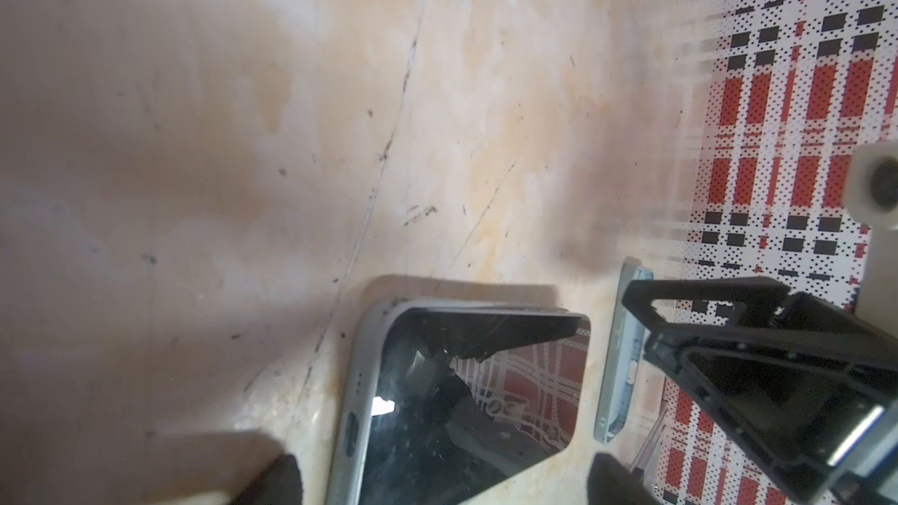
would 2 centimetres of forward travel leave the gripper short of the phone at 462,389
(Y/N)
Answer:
Y
